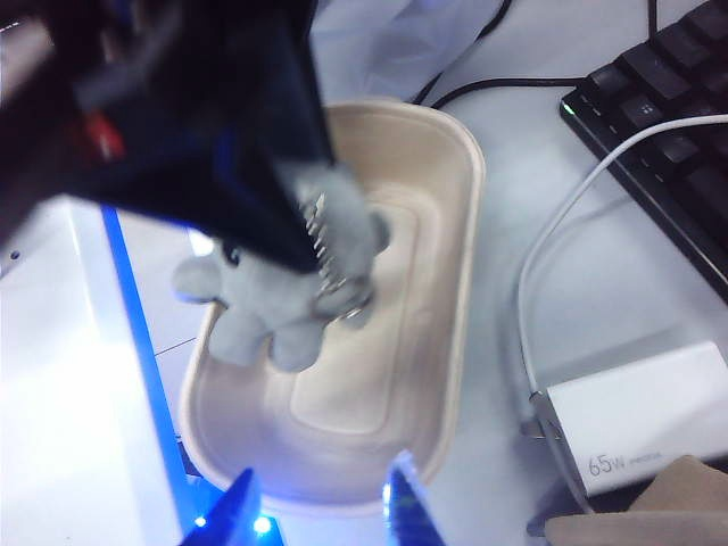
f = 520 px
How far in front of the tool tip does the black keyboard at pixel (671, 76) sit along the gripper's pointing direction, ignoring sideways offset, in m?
0.205 meters
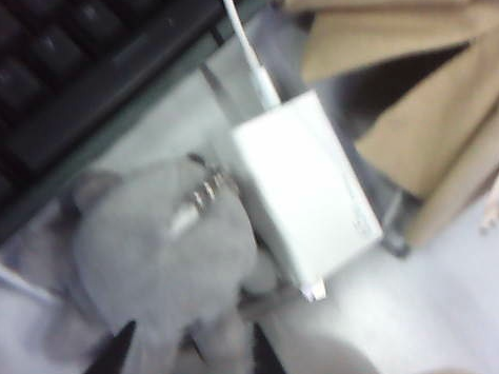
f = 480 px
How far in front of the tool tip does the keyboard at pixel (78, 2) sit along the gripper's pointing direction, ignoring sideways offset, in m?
0.114 meters
